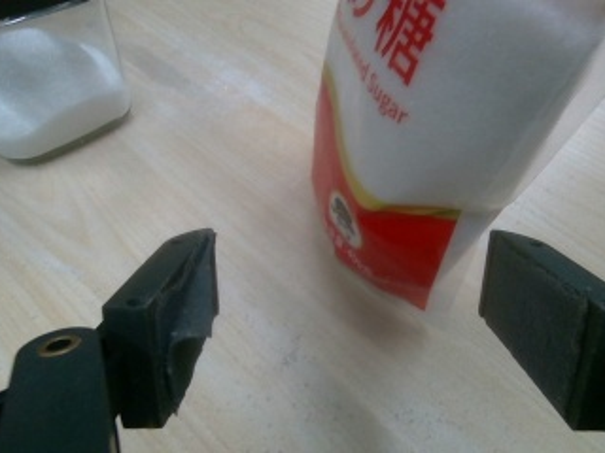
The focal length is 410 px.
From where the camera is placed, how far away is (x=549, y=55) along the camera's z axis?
0.075 m

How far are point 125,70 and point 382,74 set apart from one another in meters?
0.216

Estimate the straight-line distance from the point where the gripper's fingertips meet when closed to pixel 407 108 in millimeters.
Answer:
40

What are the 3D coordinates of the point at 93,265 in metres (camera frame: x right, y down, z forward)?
(-0.086, 0.016, 0.172)

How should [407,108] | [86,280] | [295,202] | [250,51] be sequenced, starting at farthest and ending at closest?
1. [250,51]
2. [295,202]
3. [86,280]
4. [407,108]

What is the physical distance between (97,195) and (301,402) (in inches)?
5.28

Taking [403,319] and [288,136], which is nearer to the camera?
[403,319]

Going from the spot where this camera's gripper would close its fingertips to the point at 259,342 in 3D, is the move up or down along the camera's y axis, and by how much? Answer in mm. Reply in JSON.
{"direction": "down", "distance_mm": 38}

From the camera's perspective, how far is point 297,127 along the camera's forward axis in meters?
0.241

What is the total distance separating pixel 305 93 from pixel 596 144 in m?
0.190

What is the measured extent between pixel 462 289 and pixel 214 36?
24.8 cm

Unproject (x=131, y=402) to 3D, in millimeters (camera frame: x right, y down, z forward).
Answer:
(-28, 29, 67)

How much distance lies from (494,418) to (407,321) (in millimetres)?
45

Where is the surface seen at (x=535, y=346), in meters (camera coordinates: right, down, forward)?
(0.046, 0.024, 0.080)

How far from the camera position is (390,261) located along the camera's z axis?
0.461 ft

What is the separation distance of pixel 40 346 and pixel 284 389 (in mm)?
98

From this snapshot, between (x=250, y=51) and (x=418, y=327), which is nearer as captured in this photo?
(x=418, y=327)

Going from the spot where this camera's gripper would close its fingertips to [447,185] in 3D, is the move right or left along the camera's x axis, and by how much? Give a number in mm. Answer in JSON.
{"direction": "right", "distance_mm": 27}

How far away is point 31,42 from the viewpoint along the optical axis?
0.570 feet

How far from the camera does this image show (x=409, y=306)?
17.1 cm

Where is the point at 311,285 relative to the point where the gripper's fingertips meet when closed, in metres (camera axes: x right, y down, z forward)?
(-0.008, 0.019, 0.062)

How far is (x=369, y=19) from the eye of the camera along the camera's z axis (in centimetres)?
10.9

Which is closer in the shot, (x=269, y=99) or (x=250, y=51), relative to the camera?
(x=269, y=99)

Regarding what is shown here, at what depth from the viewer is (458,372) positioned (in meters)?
0.155

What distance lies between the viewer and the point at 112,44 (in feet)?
0.670

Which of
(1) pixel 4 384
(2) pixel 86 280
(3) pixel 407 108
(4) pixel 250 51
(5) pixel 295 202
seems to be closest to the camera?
(3) pixel 407 108

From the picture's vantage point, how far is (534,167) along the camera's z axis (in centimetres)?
10.1
